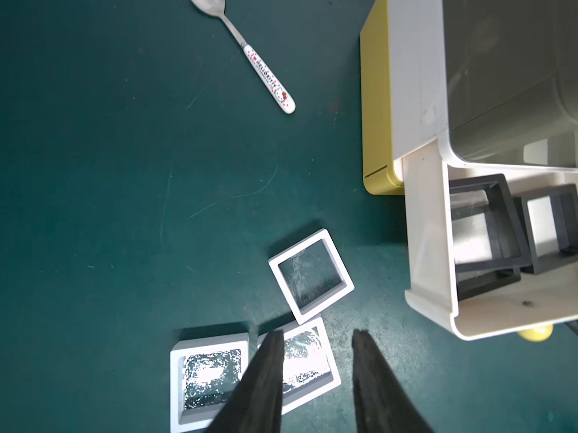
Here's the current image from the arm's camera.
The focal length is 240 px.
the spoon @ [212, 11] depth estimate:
26.3 centimeters
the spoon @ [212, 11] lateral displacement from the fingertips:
11.6 centimeters to the left
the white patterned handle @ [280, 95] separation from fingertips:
24.3 centimeters
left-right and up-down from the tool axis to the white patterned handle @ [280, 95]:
4.3 centimeters to the left, 7.1 centimeters up
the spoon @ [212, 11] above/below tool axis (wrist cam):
14.8 centimeters up
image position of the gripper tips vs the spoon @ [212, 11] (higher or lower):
lower
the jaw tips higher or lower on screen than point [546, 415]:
higher
